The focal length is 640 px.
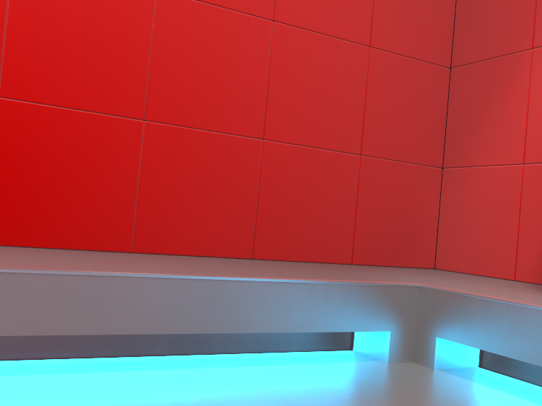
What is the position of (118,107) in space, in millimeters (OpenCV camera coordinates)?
(-559, -353, 2392)

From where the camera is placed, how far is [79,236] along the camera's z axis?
2.33 m

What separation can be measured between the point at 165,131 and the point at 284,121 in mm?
524

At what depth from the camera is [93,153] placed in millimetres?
2353

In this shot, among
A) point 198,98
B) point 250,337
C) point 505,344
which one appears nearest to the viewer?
point 505,344

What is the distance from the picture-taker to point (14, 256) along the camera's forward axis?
1.85 m

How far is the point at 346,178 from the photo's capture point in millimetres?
2865

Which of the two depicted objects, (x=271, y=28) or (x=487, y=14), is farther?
(x=487, y=14)

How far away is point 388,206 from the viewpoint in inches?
117

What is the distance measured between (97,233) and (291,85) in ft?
3.31

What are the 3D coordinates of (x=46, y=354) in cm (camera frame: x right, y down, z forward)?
(-59, 40, 171)

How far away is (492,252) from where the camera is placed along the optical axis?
9.16 ft

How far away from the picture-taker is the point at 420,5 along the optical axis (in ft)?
10.0

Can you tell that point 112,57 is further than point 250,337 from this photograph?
Yes

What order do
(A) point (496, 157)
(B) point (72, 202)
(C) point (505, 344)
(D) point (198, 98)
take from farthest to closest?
(A) point (496, 157) > (D) point (198, 98) > (B) point (72, 202) > (C) point (505, 344)

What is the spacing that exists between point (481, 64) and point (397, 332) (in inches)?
60.8

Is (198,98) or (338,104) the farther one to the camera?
(338,104)

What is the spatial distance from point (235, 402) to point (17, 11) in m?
1.57

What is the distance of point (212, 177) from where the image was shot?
2567 mm

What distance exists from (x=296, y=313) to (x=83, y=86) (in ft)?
3.81

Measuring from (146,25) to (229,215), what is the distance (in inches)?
31.3

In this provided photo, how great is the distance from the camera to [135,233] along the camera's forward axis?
2.43m

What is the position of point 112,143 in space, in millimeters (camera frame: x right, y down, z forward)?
(-581, -219, 2383)
